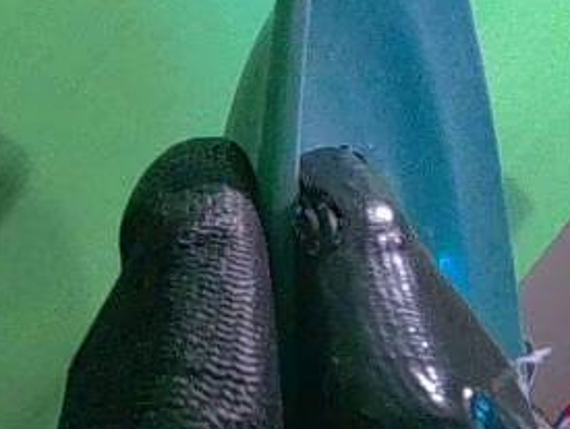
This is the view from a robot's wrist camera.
Is the point at (133, 245) set back farther from the camera than the point at (71, 187)? True or false? false
What's the camera's distance to the point at (566, 150) in mm? Roughly is fine. Number only. 627
Which is further off, the point at (477, 342) or the point at (535, 71)? point at (535, 71)
Distance between the point at (50, 206) and the point at (477, 342) please
[mm] Roughly is fine. Number only. 363
If I'm looking through this camera, how far away is the point at (247, 274) in mm? Roughly is fine. Number only. 70
Give me the depth of the point at (50, 206). [mm] Roughly is fine. Number only. 408
